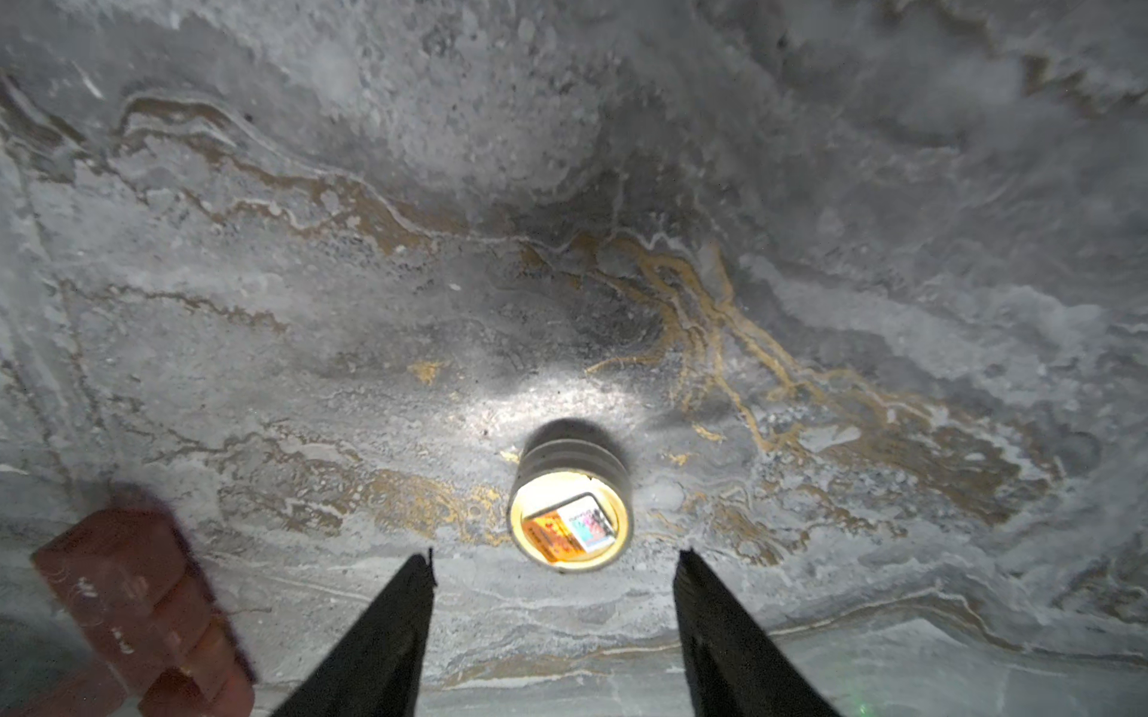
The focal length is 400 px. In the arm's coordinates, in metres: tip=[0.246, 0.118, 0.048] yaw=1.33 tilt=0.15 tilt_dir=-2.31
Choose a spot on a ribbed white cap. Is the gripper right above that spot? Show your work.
Ribbed white cap: pixel (570, 518)
Where the gripper would land: (562, 492)
Gap right in the image ≈ 0.003 m
Gap up in the image ≈ -0.009 m
Image right, in the arm's axes = (cos(yaw), sin(yaw)) = (cos(1.33), sin(1.33)) = (0.238, 0.971)
Image up, in the arm's axes = (-sin(yaw), cos(yaw)) = (-0.971, 0.238)
Move = gap right × image right + gap up × image up = 0.003 × (0.238, 0.971) + (-0.009) × (-0.971, 0.238) = (0.009, 0.001) m
New position = tip + move = (0.246, 0.118) + (0.009, 0.001) = (0.255, 0.119) m
Length of the move = √(0.009² + 0.001²) = 0.009 m
Lined up (within 0.02 m)? 0.009 < 0.02, so yes
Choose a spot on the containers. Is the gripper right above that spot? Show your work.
Containers: pixel (136, 608)
Where the gripper would land: (562, 492)
Gap right in the image ≈ -0.158 m
Gap up in the image ≈ -0.059 m
Image right, in the arm's axes = (cos(yaw), sin(yaw)) = (cos(1.33), sin(1.33)) = (0.238, 0.971)
Image up, in the arm's axes = (-sin(yaw), cos(yaw)) = (-0.971, 0.238)
Move = gap right × image right + gap up × image up = -0.158 × (0.238, 0.971) + (-0.059) × (-0.971, 0.238) = (0.020, -0.167) m
New position = tip + move = (0.246, 0.118) + (0.020, -0.167) = (0.266, -0.049) m
Length of the move = √(0.020² + (-0.167)²) = 0.168 m
Lined up (within 0.02 m)? 0.168 ≥ 0.02, so no
